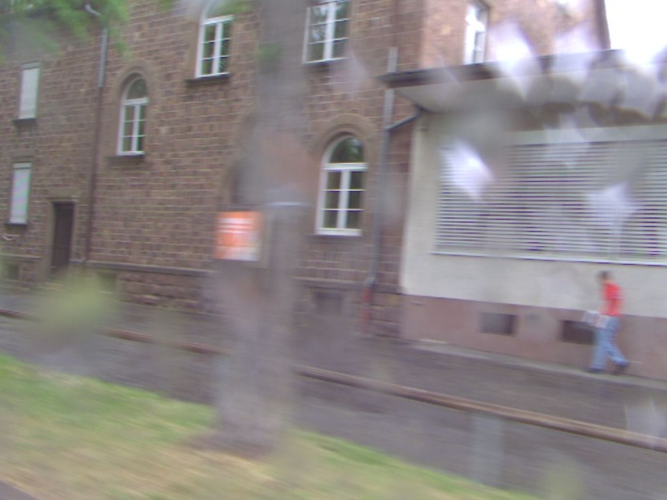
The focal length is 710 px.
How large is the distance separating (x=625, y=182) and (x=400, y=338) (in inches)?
213

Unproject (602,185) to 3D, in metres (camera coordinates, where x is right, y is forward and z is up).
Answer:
(4.84, 12.38, 1.14)

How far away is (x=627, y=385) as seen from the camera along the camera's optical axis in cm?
1032

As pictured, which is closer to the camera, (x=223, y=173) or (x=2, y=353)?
(x=2, y=353)

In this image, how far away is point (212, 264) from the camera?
61.0 ft

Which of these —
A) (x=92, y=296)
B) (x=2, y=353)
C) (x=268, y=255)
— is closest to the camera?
(x=268, y=255)

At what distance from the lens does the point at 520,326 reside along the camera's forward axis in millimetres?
13062

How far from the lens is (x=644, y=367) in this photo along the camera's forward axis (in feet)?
37.7

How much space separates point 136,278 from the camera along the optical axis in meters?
20.3

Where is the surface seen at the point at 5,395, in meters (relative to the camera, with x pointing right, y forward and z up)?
(-2.86, 6.54, -1.25)

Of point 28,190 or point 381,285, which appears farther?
point 28,190

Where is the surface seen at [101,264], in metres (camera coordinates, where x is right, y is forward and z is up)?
(-6.53, 21.24, -0.46)

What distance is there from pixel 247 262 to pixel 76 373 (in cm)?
402

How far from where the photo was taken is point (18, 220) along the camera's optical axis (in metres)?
24.4

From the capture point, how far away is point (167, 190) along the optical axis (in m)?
19.9

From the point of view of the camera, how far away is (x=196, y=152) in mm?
19395

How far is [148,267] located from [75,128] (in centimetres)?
566

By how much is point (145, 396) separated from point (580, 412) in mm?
4986

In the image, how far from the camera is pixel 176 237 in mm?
19545

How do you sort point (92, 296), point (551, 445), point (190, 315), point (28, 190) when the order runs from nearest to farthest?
1. point (551, 445)
2. point (190, 315)
3. point (92, 296)
4. point (28, 190)

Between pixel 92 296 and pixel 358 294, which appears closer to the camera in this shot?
pixel 358 294

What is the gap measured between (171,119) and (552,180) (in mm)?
11252

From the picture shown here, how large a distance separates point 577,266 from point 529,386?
3.47 m
